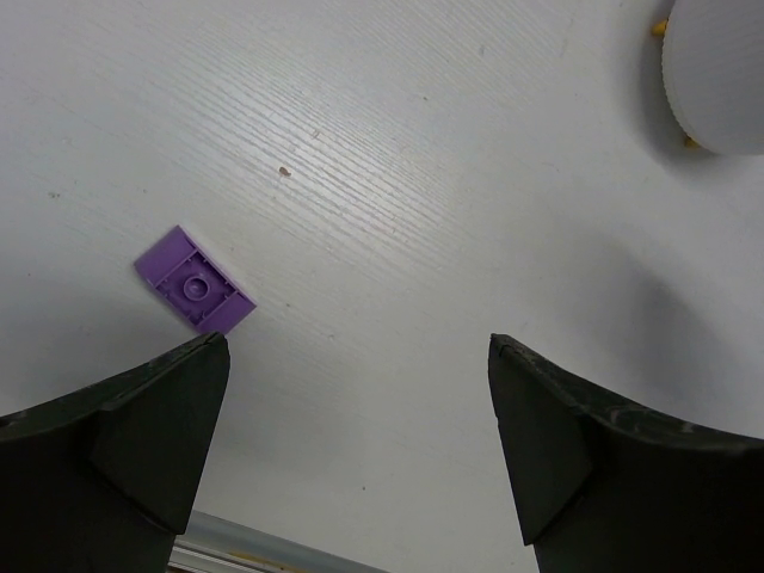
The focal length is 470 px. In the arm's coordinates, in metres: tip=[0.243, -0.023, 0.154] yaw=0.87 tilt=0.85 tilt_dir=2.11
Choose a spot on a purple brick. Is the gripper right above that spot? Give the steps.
Purple brick: pixel (176, 267)
Where the gripper would land: (281, 296)
Error right in the image: about -0.058 m
Error up in the image: about 0.019 m
Image right, in the arm's axes = (cos(yaw), sin(yaw)) = (cos(0.87), sin(0.87)) = (0.645, 0.764)
Image up, in the arm's axes = (-sin(yaw), cos(yaw)) = (-0.764, 0.645)
Move = error right * image right + error up * image up = -0.058 * (0.645, 0.764) + 0.019 * (-0.764, 0.645) = (-0.052, -0.032) m
Target = tip + move = (0.243, -0.023) + (-0.052, -0.032) = (0.191, -0.055) m
Distance to move = sqrt((-0.052)^2 + (-0.032)^2) = 0.061 m
Lined up (within 0.02 m)? 0.061 >= 0.02, so no
